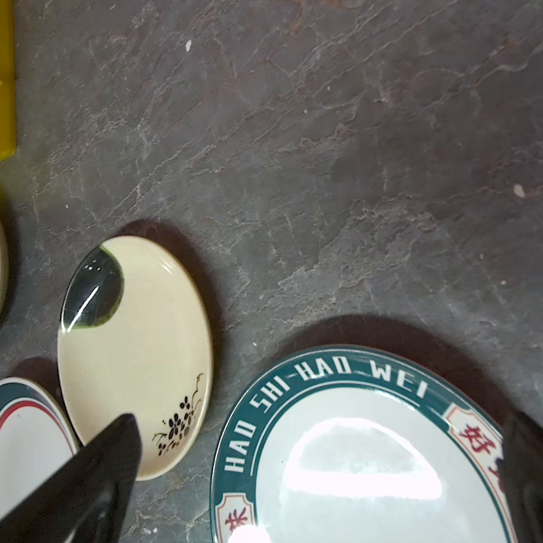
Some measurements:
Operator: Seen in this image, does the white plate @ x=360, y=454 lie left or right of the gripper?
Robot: right
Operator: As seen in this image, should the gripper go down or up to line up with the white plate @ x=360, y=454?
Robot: down
